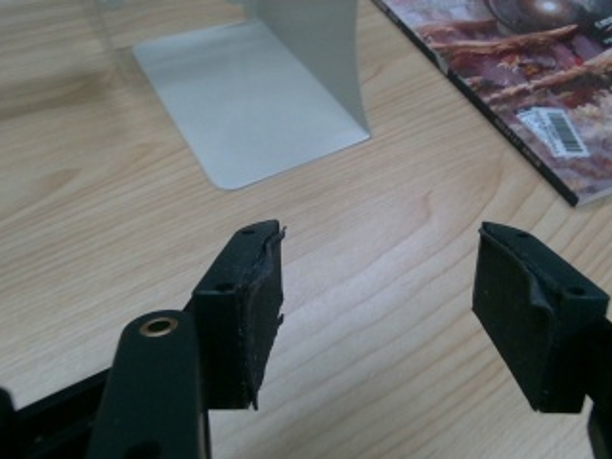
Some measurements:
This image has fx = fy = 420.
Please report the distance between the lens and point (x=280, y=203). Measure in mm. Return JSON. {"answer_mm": 188}
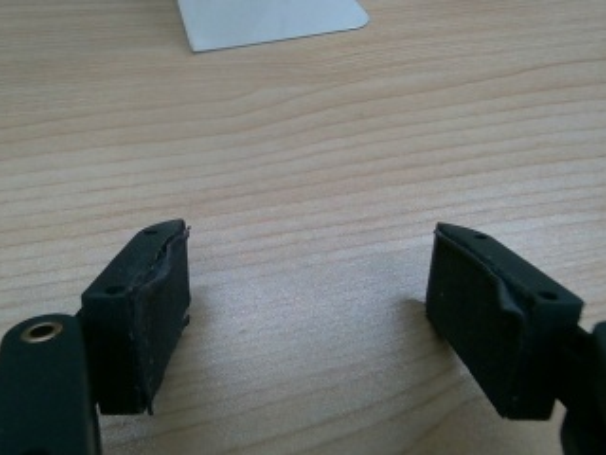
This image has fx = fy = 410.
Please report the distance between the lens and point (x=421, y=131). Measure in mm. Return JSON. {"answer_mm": 150}
